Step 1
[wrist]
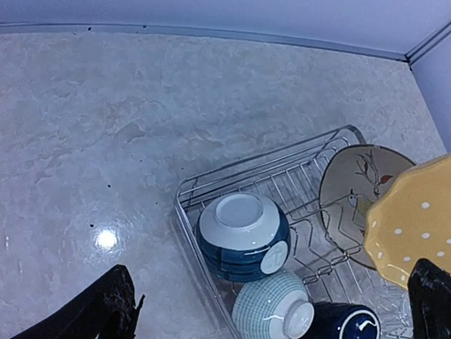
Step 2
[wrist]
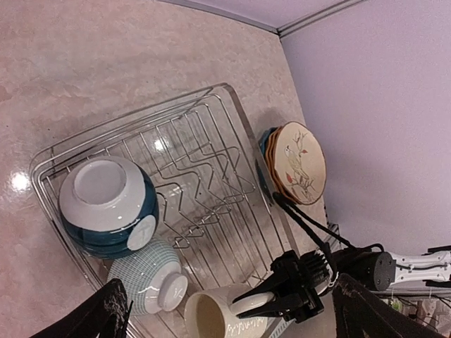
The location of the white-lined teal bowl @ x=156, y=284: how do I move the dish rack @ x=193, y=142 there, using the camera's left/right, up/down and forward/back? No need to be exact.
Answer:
2 centimetres to the left, 17 centimetres down, 20 centimetres back.
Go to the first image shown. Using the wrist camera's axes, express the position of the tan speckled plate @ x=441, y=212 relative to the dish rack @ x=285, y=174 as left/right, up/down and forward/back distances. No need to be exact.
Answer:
14 centimetres to the right, 0 centimetres down, 26 centimetres back.
